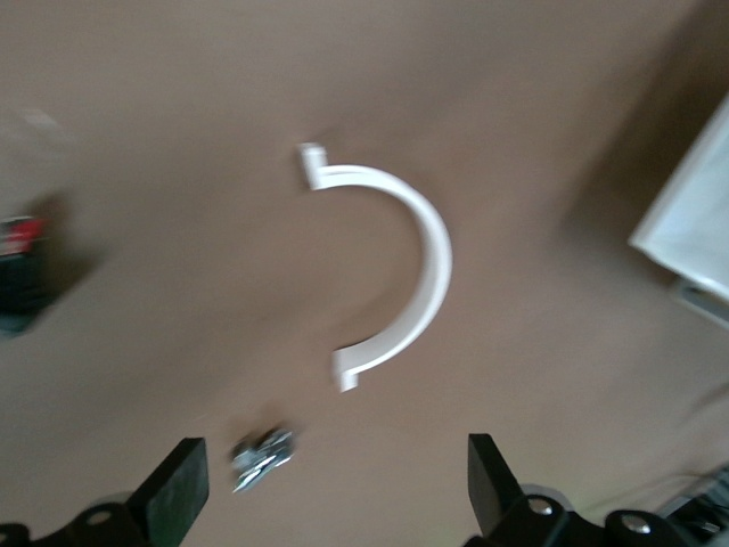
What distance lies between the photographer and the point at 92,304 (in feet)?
0.930

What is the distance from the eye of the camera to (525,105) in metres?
0.315

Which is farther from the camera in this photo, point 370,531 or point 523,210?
point 370,531

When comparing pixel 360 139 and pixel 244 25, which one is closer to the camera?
pixel 244 25

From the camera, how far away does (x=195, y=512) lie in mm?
137

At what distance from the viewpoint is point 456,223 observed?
13.42 inches

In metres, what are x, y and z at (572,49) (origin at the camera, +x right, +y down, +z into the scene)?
(0.143, -0.161, 0.307)

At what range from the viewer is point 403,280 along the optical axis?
13.74 inches

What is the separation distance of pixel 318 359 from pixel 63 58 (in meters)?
0.251

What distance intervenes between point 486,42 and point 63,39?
0.243 metres

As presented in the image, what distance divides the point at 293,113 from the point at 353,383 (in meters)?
0.224

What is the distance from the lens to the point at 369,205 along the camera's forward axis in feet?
1.025

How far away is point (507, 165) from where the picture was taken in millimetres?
332

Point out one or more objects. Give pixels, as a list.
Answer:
- white half ring [437, 262]

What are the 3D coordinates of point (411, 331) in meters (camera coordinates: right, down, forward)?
(0.034, 0.041, 0.348)

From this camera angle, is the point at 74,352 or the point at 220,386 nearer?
the point at 74,352

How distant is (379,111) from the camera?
0.285 m

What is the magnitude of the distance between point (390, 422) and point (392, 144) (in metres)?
0.254
